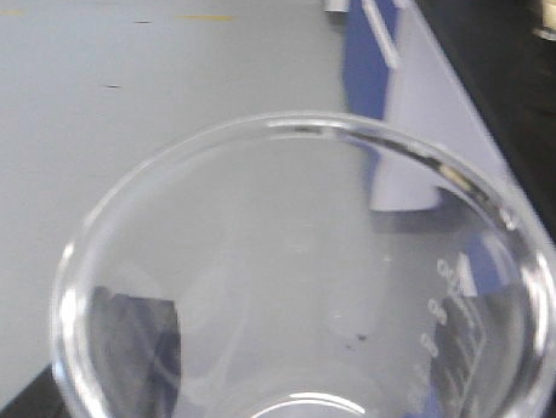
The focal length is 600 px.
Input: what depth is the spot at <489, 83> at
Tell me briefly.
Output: The spot at <489, 83> appears at a camera distance of 82.2 cm.
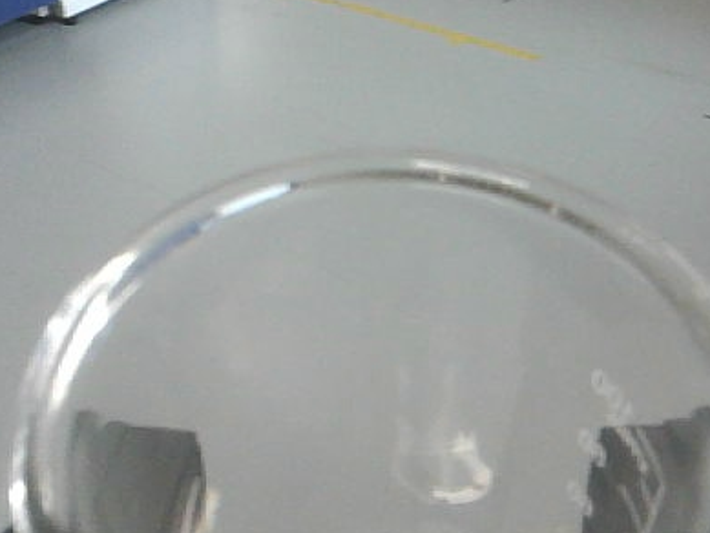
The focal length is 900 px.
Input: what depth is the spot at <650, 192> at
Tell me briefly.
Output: The spot at <650, 192> appears at a camera distance of 210.1 cm.
